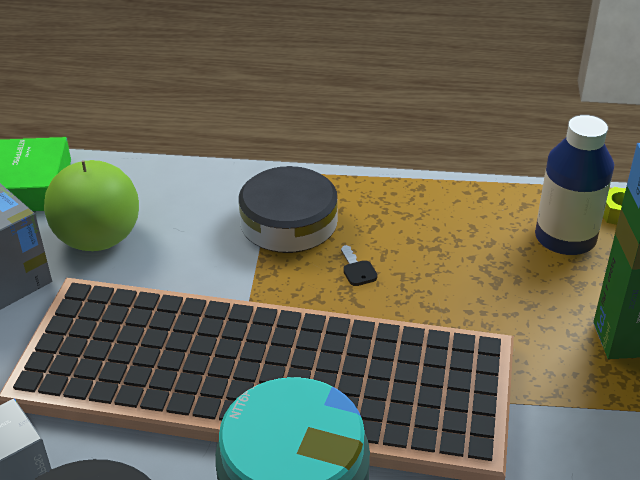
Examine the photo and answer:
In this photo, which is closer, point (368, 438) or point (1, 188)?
point (368, 438)

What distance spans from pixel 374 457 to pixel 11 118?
1989 millimetres

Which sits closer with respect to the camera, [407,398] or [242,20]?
[407,398]

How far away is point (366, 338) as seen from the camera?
73.3 centimetres

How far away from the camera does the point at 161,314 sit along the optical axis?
75.1 centimetres

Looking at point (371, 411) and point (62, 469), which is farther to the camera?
point (371, 411)

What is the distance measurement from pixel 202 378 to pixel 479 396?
198 millimetres

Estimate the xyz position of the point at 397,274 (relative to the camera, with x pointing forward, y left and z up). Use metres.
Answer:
(0.808, -0.064, -0.029)

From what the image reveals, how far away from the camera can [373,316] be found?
771 millimetres

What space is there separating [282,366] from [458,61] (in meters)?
2.021

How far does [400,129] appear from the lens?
236.8 cm

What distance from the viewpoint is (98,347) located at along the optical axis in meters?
0.725

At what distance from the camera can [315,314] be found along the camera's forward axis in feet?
2.459

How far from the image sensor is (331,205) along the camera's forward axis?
826mm

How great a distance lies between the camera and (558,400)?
705mm

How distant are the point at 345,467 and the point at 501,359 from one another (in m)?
0.245

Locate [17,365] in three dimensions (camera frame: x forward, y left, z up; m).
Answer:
(0.716, 0.222, -0.092)
